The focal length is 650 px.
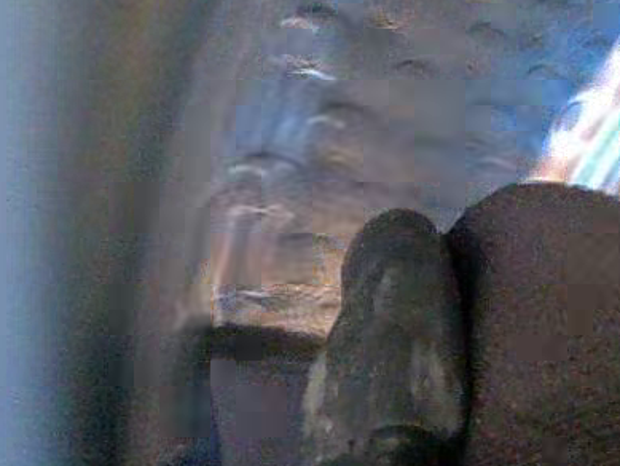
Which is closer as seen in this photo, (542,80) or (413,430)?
(413,430)

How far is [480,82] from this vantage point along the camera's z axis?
36.9 cm

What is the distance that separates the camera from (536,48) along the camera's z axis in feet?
1.239

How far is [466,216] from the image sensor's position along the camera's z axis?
0.088 metres

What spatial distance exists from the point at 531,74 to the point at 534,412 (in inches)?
14.50

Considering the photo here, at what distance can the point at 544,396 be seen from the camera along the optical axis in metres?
0.059

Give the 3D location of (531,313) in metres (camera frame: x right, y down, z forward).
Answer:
(0.023, 0.008, 0.065)

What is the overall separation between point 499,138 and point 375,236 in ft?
1.140

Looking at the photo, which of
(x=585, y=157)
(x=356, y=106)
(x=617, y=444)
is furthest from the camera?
(x=585, y=157)

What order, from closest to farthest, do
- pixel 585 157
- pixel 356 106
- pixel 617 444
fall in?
pixel 617 444
pixel 356 106
pixel 585 157

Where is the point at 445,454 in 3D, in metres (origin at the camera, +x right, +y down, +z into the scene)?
(0.012, 0.020, 0.057)

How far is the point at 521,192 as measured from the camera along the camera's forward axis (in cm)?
8.3

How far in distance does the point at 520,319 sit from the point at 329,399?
0.022 metres

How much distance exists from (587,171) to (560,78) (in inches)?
3.25

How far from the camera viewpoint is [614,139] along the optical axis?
0.444 m

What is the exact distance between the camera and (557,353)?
0.201 feet

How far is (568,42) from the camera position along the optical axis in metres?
0.388

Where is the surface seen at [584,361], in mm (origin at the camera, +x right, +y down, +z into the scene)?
(27, 12, 60)

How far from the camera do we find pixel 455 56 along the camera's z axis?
1.142 ft

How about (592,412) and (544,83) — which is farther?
(544,83)

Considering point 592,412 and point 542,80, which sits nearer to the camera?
point 592,412
